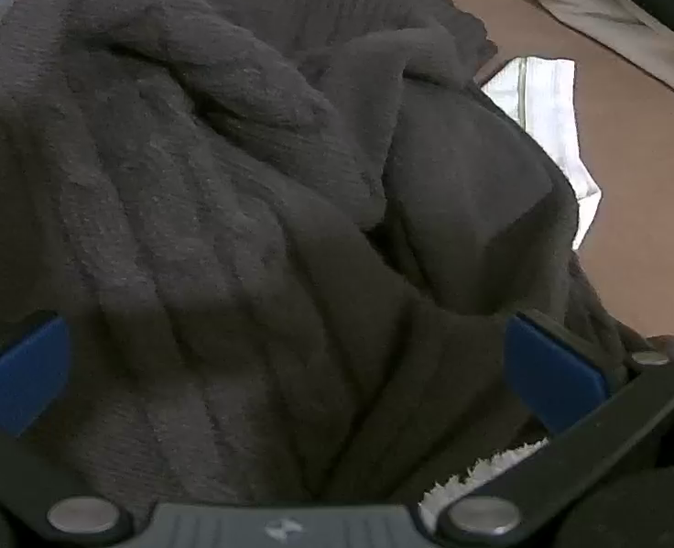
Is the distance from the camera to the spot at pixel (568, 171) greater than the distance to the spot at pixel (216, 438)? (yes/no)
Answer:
Yes
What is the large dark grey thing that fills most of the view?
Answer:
It is a crumpled piece of soft knitted fabric, possibly a sweater.
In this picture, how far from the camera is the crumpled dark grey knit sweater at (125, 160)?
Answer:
Around 22.7 centimeters
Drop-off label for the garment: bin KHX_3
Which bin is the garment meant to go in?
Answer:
KHX_3
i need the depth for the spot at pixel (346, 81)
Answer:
Around 34.1 centimeters
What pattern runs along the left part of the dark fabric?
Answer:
Raised, ridged lines
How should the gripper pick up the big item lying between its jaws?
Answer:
Pinch a raised fold of the soft fabric and lift it slowly so it doesn't snag or drag other things along.
